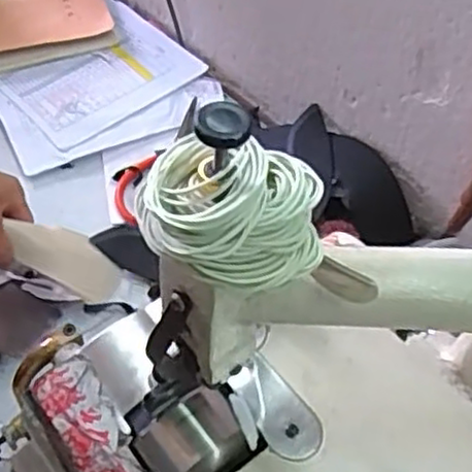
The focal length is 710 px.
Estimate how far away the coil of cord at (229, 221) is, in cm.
30.9
